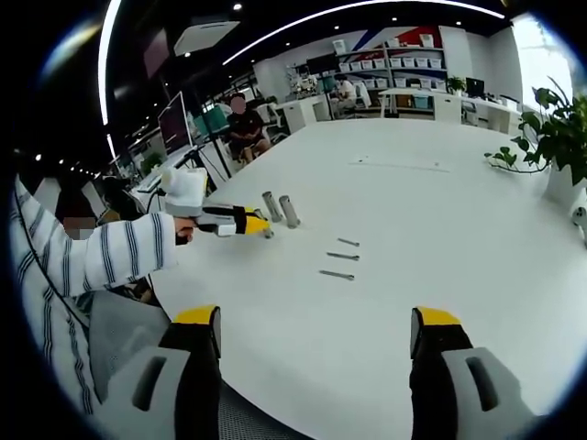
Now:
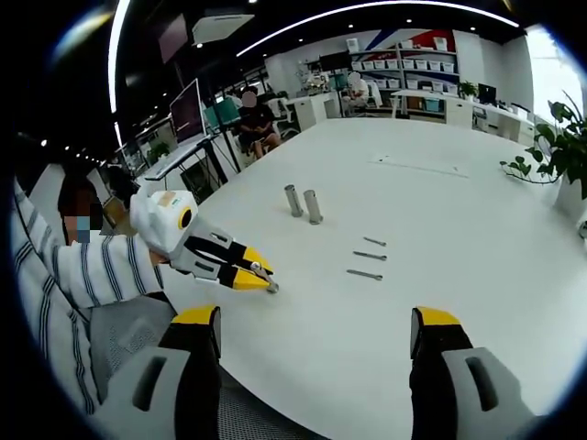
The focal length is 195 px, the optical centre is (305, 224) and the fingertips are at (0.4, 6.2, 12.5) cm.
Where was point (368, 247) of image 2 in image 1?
[342, 248]
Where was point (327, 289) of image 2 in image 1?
[300, 290]
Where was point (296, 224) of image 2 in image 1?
[275, 228]
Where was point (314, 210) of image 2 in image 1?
[290, 214]
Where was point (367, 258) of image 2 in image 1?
[339, 258]
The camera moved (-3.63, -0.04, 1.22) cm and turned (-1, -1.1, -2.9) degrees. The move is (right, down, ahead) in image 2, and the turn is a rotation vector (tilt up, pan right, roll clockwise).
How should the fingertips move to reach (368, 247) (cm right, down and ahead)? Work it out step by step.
Same point in image 1: (342, 248)
Lens distortion: too large to triangulate
Depth ≈ 29.3 cm
Right of the camera ≈ 10.0 cm
Down from the camera ≈ 3.6 cm
Offset = (right, down, depth) − fingertips = (10.0, 3.6, 29.3) − (0.4, 6.2, 12.5) = (9.6, -2.6, 16.8) cm
Is that point where the fingertips would close? no
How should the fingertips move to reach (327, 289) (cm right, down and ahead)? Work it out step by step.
Same point in image 1: (300, 290)
Lens distortion: too large to triangulate
Depth ≈ 25.7 cm
Right of the camera ≈ 3.1 cm
Down from the camera ≈ 8.8 cm
Offset = (right, down, depth) − fingertips = (3.1, 8.8, 25.7) − (0.4, 6.2, 12.5) = (2.7, 2.6, 13.2) cm
Is that point where the fingertips would close? no
